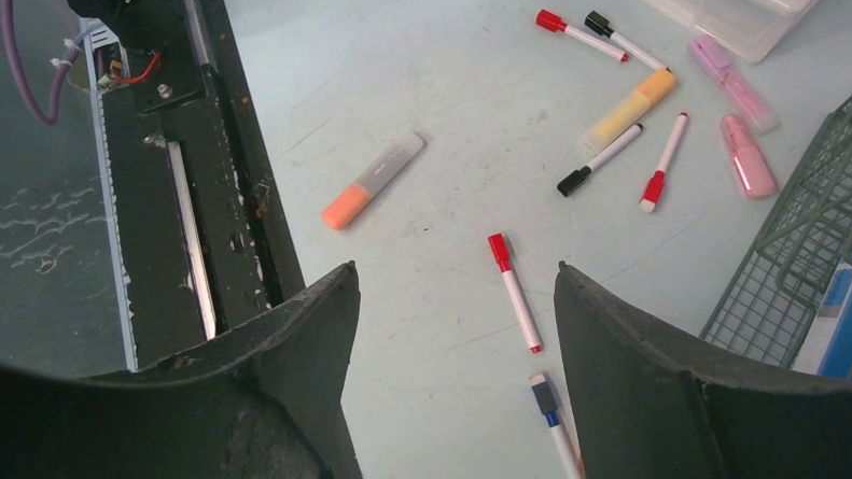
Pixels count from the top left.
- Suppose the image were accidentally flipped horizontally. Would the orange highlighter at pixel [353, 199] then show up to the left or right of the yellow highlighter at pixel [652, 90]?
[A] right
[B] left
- [A]
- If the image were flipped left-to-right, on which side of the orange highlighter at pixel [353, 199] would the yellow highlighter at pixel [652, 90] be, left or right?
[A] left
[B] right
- [A]
